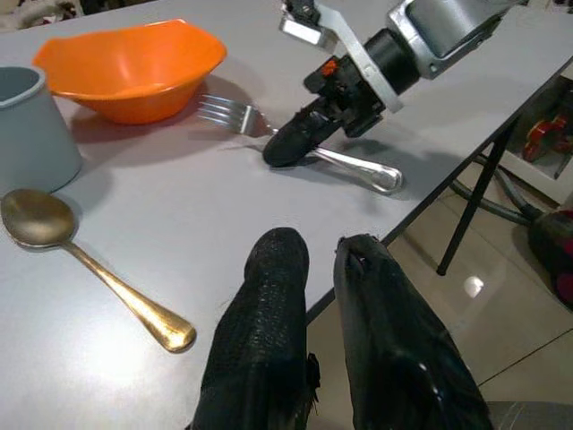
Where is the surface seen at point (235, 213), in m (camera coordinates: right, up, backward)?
(-0.040, 0.003, -0.278)

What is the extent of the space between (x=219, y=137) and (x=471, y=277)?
0.89 metres

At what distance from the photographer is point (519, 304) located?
92.9 centimetres

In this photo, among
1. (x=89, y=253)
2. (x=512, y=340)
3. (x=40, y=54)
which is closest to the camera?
(x=89, y=253)

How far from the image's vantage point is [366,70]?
241 millimetres

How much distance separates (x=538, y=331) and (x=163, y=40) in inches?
39.62

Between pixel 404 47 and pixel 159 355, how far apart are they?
9.48 inches

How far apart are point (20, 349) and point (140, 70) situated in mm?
306

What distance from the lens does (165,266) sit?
0.24 metres

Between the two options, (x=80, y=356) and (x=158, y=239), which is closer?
(x=80, y=356)

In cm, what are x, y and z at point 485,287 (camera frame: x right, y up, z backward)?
(52.4, -18.5, -96.5)

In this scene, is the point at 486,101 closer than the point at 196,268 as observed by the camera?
No

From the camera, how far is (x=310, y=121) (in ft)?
0.93

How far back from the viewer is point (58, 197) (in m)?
0.29

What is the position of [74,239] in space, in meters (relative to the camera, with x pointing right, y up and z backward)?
(-0.153, -0.016, -0.259)

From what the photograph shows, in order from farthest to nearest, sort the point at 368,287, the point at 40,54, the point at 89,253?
1. the point at 40,54
2. the point at 89,253
3. the point at 368,287

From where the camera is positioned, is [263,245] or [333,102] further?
[333,102]

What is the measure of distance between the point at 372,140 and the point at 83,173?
0.856 ft

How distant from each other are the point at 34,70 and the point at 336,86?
22.4 centimetres

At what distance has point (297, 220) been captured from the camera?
272 mm

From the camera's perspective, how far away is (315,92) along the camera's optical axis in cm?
26.6

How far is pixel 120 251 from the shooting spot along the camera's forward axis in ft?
0.83

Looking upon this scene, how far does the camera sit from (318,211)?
10.98 inches
